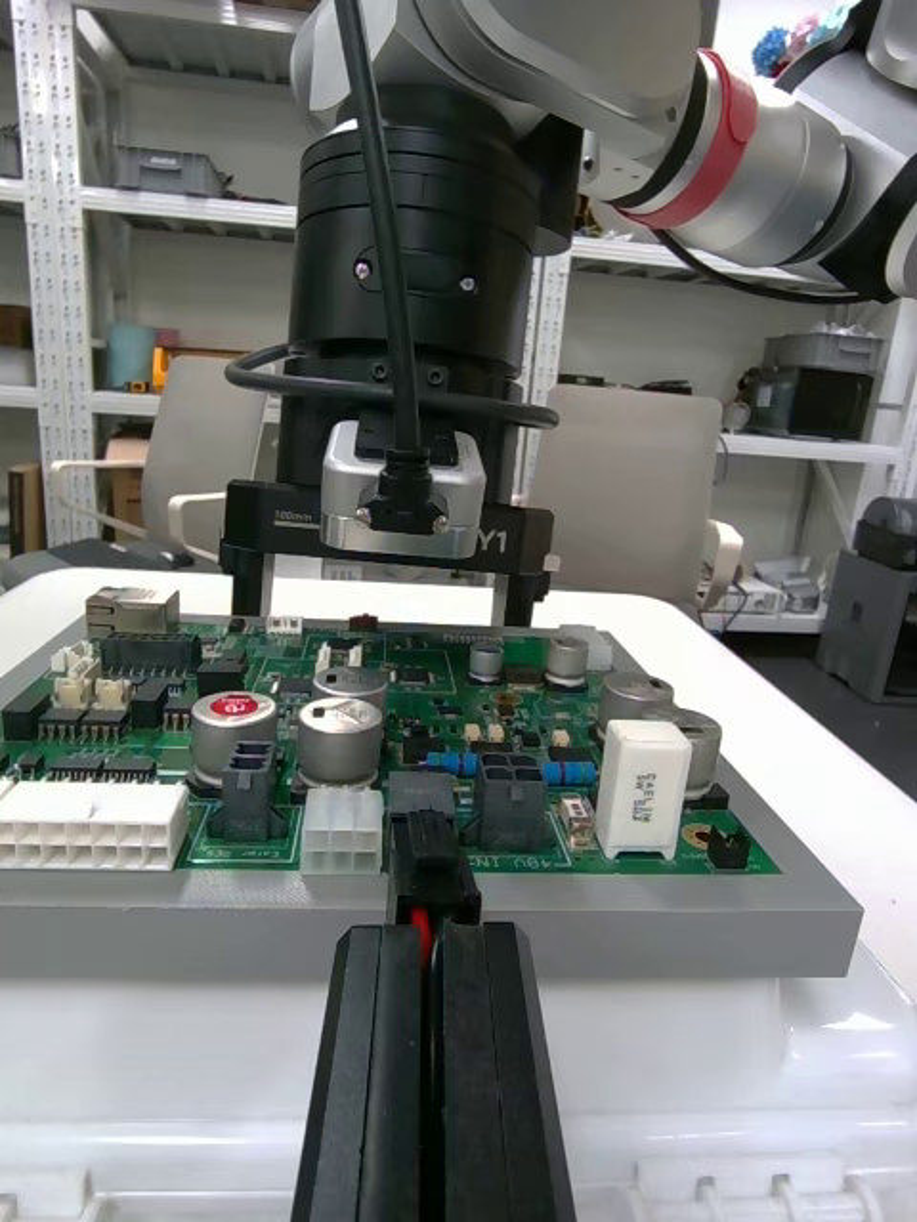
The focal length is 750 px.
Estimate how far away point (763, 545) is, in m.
2.958
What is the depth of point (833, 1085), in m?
0.145
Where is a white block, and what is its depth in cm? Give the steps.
Location: (644, 787)
Edges: (633, 853), (651, 721)
Apparent size = sqrt((651 - 633)^2 + (853 - 721)^2) = 133 px
True size ≈ 2.6 cm
Distance = focal length * true size / apparent size = 750 * 2.6 / 133 = 14.7 cm
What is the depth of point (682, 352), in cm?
275.7
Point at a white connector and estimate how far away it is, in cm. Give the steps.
Location: (344, 831)
Edges: (341, 787), (341, 873)
Apparent size = 873 - 787 = 86 px
True size ≈ 1.7 cm
Distance = focal length * true size / apparent size = 750 * 1.7 / 86 = 14.8 cm
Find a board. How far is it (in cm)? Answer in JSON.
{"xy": [440, 715], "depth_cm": 20.6}
